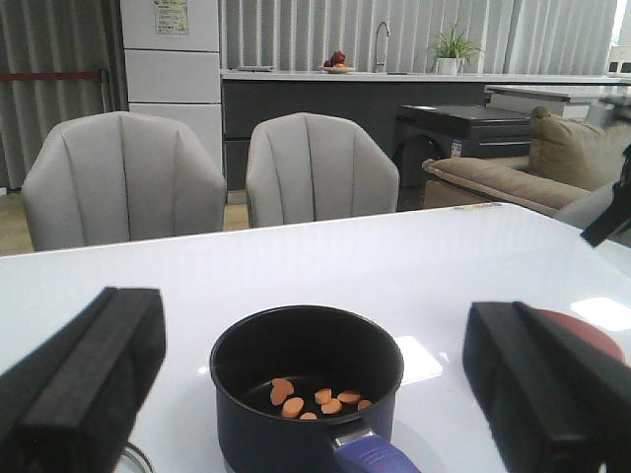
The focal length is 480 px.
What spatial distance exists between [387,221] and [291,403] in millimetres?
607

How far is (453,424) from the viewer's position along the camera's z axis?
0.470 m

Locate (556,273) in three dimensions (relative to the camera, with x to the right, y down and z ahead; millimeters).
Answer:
(398, 98, 808)

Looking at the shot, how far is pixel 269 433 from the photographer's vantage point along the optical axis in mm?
358

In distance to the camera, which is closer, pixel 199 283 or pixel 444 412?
pixel 444 412

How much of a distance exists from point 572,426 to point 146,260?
2.611 feet

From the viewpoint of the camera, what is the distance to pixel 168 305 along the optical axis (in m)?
0.665

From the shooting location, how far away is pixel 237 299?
0.690 meters

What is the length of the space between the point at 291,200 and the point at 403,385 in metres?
0.954

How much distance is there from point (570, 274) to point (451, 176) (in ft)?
3.632

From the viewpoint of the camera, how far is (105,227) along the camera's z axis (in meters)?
1.273

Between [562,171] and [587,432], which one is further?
[562,171]

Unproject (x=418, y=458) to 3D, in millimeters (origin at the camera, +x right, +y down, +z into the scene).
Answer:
(90, 215, 429)

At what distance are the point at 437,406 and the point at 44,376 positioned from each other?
0.481 m

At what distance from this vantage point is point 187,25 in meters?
2.878

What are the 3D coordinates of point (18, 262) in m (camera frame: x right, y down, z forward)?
(-0.475, 0.077, 0.777)

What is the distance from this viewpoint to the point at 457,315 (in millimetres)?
665

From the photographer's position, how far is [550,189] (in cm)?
153.0

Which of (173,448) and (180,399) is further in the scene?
(180,399)

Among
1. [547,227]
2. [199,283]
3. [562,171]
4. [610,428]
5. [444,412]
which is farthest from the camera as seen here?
[562,171]

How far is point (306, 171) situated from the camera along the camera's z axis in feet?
4.778

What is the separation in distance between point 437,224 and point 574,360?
0.970m

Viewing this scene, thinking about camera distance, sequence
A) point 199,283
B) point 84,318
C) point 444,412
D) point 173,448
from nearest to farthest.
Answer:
1. point 84,318
2. point 173,448
3. point 444,412
4. point 199,283
